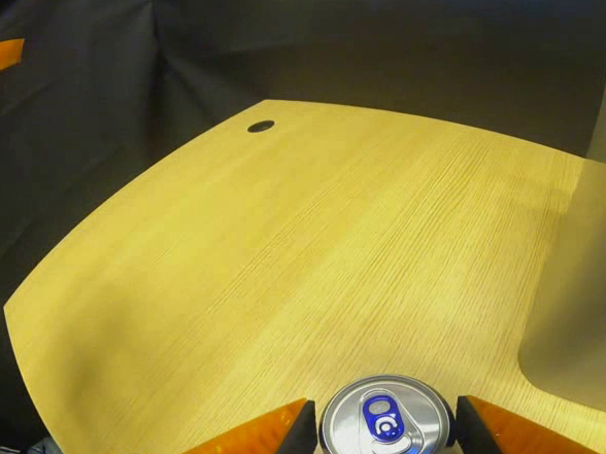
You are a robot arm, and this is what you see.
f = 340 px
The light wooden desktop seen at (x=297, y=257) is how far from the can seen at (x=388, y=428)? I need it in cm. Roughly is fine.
24 cm.
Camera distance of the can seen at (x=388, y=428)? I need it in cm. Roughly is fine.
10 cm.
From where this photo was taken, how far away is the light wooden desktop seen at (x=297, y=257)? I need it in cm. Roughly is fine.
34 cm.
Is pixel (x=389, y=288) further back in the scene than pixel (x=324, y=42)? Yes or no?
No.
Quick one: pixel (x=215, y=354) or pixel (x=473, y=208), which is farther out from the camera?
Pixel (x=473, y=208).
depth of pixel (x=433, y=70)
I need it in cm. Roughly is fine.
44 cm.
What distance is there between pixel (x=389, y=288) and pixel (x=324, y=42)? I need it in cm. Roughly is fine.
51 cm.
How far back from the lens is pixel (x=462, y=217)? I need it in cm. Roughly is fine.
32 cm.
